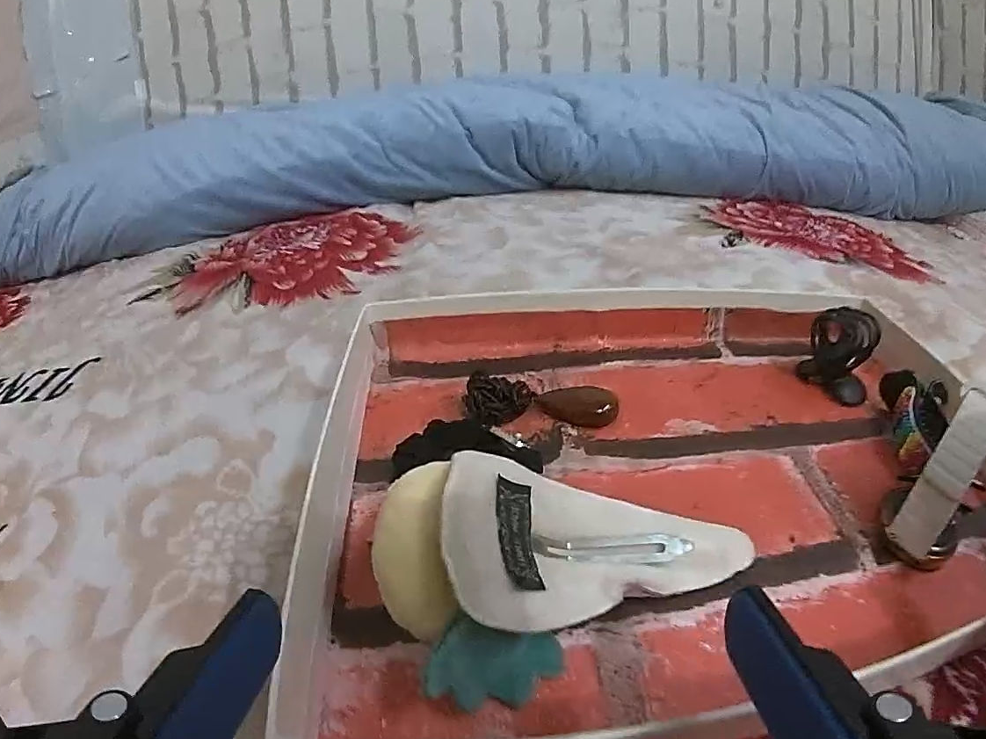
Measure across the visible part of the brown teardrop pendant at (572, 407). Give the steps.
True size ≈ 3.8 cm
Edges: (537, 407), (619, 407)
Apparent size = 619 − 537 = 82 px
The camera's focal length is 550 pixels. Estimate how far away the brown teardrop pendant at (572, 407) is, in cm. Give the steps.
Distance from the camera = focal length × true size / apparent size = 550 × 3.8 / 82 = 25.5 cm
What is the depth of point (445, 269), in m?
0.42
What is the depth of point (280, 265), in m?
0.44
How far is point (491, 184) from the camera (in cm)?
59.7
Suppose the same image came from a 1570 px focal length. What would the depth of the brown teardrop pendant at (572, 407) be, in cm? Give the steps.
Distance from the camera = focal length × true size / apparent size = 1570 × 3.8 / 82 = 72.8 cm
